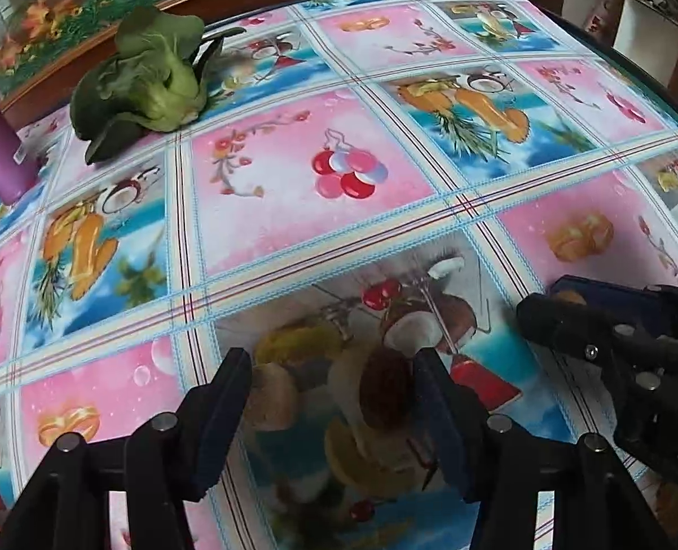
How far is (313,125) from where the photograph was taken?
0.21 meters

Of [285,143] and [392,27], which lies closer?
[285,143]

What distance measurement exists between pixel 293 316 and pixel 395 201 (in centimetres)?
7.7

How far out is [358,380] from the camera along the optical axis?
0.421 ft

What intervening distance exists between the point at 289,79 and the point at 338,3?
17.3cm

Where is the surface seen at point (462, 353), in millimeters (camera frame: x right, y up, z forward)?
(49, -31, 129)

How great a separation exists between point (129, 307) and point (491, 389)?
0.17 metres

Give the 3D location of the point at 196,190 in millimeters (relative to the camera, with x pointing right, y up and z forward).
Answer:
(-86, 51, 192)

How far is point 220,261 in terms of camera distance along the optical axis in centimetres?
16.3

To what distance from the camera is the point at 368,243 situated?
0.16m

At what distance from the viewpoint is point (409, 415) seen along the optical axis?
12.0cm

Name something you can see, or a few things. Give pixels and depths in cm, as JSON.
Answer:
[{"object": "dark red-brown fruit", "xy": [385, 394], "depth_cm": 12.5}, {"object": "bok choy", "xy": [148, 84], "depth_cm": 18.3}, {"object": "pale tan round fruit", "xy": [272, 399], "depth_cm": 12.7}]

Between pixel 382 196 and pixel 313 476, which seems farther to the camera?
pixel 382 196

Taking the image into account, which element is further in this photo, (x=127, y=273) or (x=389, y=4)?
(x=389, y=4)

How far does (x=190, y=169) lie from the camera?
0.666 feet

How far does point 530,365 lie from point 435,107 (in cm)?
17.4

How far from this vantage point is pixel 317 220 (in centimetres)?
16.9

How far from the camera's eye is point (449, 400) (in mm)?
87
